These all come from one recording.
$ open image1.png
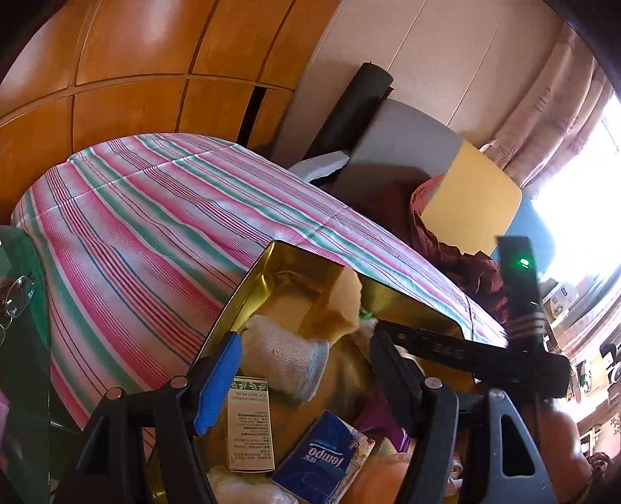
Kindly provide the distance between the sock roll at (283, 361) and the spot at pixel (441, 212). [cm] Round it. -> 95
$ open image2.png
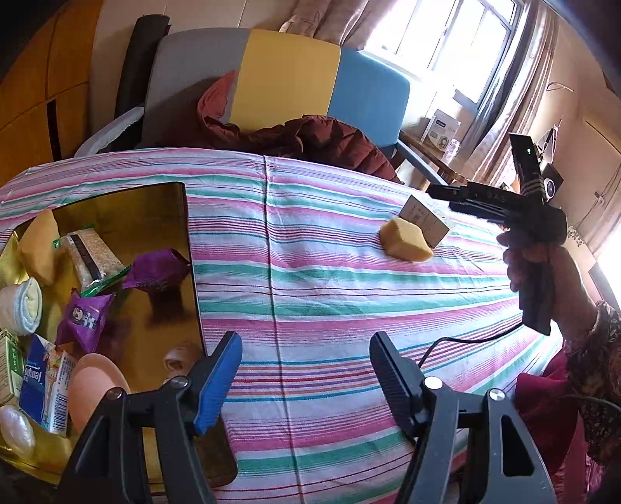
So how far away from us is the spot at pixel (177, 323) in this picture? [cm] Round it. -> 18
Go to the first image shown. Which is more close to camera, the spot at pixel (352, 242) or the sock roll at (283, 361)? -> sock roll at (283, 361)
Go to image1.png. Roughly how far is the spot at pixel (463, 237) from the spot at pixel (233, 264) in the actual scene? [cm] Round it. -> 97
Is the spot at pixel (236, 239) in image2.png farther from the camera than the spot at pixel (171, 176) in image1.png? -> Nope
